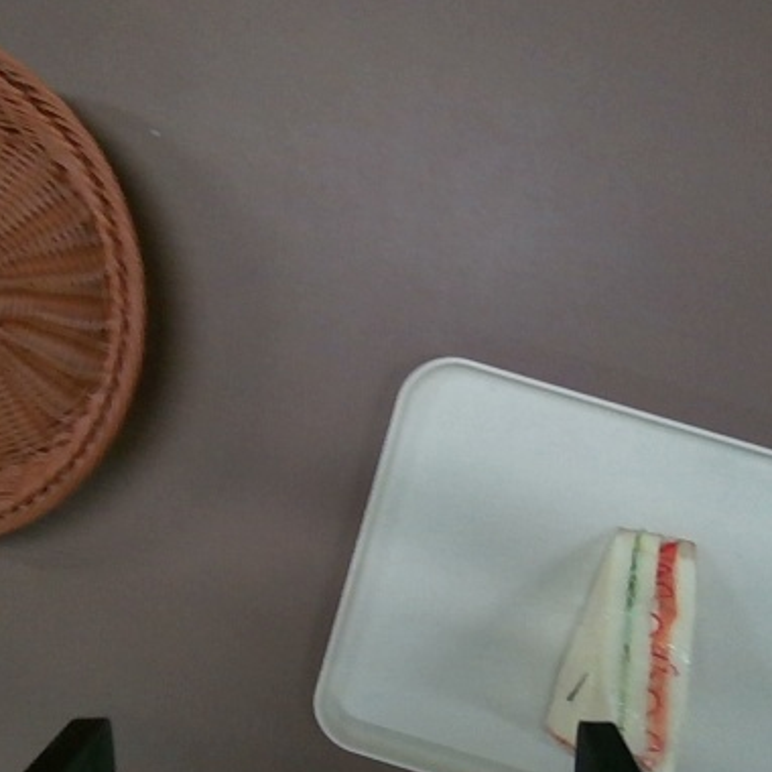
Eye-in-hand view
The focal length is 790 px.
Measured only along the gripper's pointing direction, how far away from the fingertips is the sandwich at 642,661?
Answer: Approx. 25.3 cm.
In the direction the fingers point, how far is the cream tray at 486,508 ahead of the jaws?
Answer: Approx. 32.6 cm.
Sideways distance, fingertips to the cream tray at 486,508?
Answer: Right: 6.1 cm.
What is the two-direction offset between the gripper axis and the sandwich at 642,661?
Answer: Right: 14.1 cm / down: 9.1 cm.
